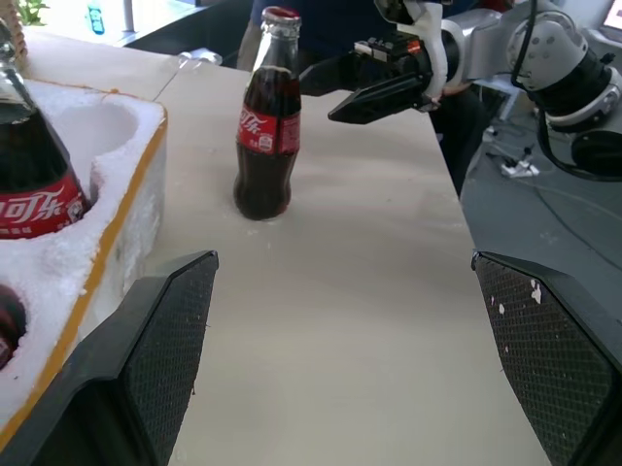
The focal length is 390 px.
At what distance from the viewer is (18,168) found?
176 mm

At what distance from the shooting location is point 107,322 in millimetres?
65

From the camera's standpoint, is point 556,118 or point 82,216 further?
point 556,118

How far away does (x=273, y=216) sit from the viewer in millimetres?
364

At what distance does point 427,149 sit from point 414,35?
22.7 centimetres

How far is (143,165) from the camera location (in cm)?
24.5

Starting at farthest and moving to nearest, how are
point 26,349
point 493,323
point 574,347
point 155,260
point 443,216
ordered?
point 443,216 → point 155,260 → point 26,349 → point 493,323 → point 574,347

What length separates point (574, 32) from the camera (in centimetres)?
32.6

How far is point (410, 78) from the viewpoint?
305 millimetres

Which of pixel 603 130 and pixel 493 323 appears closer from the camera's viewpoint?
pixel 493 323

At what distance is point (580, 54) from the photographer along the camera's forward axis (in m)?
0.331

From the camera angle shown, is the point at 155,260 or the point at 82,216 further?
the point at 155,260

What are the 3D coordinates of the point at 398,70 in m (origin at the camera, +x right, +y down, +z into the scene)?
(0.072, -0.135, 0.313)

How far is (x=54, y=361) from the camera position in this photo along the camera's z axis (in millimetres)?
149

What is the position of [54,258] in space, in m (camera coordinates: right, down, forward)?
(-0.118, 0.011, 0.175)

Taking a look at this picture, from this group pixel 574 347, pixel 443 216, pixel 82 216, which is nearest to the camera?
pixel 574 347

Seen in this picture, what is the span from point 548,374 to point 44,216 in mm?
216

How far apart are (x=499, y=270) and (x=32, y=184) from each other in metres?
0.202

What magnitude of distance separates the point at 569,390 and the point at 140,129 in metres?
0.271

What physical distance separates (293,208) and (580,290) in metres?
0.322

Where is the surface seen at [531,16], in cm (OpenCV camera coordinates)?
(18.6, -18.4, 32.0)

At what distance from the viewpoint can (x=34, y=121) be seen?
0.176 m

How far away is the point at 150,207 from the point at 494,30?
1.066 feet
